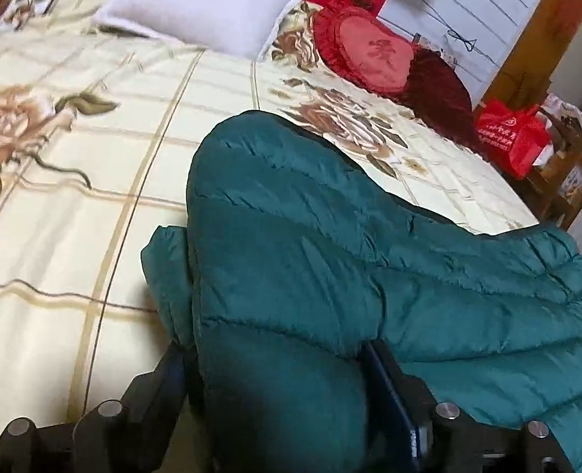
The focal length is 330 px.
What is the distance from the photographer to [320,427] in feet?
0.26

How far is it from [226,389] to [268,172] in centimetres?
9.8

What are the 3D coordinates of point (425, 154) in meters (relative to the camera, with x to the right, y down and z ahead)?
(0.269, -0.167, 0.614)

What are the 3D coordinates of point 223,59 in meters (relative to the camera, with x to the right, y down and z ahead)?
(-0.125, -0.347, 0.572)

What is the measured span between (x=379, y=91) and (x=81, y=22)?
0.90 metres

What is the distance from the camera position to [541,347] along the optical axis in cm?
15.5

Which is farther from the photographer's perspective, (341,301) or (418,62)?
(418,62)

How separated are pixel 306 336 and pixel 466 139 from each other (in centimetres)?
128.1

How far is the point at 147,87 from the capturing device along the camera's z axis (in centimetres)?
36.9

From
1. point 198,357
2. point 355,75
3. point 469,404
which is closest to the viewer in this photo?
point 198,357

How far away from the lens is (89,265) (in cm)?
17.0

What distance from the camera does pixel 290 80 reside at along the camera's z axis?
1.983 ft

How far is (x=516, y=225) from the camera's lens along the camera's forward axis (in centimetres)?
60.1

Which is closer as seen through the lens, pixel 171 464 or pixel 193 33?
pixel 171 464

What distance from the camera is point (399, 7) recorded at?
3.199 feet

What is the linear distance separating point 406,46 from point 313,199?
119.4 centimetres

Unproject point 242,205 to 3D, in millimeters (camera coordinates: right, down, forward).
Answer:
(-19, -13, 133)

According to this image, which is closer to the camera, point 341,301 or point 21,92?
point 341,301

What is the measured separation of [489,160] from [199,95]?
48.32 inches

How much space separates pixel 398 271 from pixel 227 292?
86mm

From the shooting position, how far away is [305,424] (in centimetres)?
7.8

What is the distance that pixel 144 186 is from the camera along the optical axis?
0.781ft

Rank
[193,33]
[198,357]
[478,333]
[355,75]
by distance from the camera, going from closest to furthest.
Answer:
[198,357], [478,333], [193,33], [355,75]
